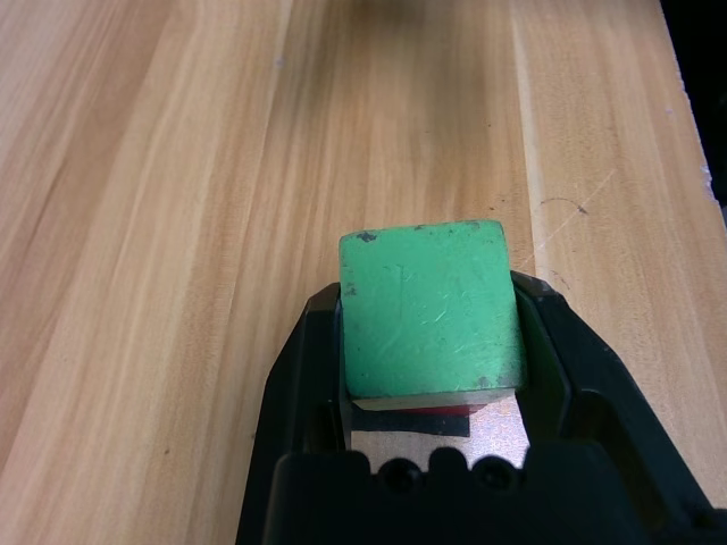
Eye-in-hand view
What is the depth value of the green block at pixel [432, 312]? Roughly is fine.
Answer:
107 millimeters.
Camera distance of pixel [102, 159]? Roughly is fine.
Answer:
232 millimeters.
What's the straight distance from the green block at pixel [432, 312] over to pixel [652, 131]? Roughly is fine.
Answer:
212 millimeters.
Estimate the distance from the camera to pixel [292, 307]. Roughly is fine.
Answer:
203 millimeters.
What's the range from the camera to pixel [389, 33]? Roughly is fine.
Answer:
270 millimeters.
